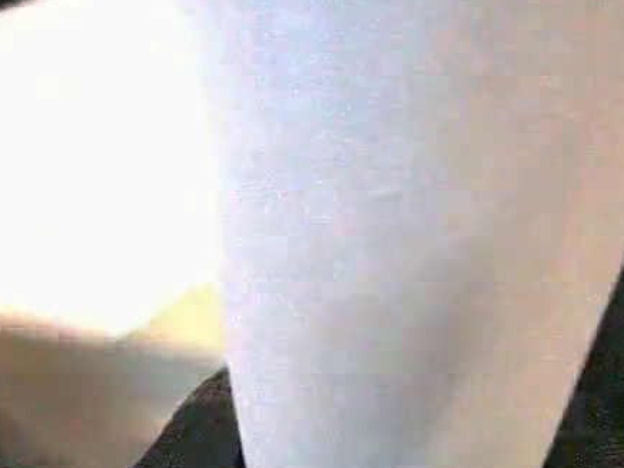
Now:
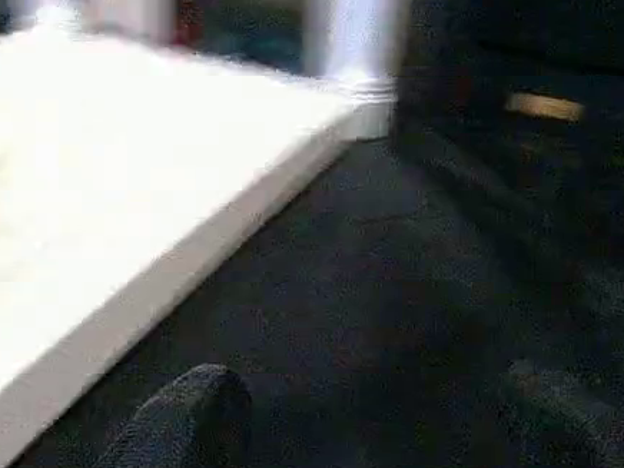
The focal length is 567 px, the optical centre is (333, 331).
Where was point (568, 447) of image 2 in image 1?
on the gripper
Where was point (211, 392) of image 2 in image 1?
on the gripper
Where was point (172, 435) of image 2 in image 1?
on the gripper
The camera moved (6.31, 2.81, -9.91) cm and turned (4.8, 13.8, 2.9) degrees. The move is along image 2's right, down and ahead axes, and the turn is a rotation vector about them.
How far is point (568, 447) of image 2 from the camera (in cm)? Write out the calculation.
In image 1: it moves with the camera, so can't triangulate
Depth by eye ≈ 8.2 cm
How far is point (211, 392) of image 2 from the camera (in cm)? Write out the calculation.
In image 1: it moves with the camera, so can't triangulate
Depth by eye ≈ 8.9 cm
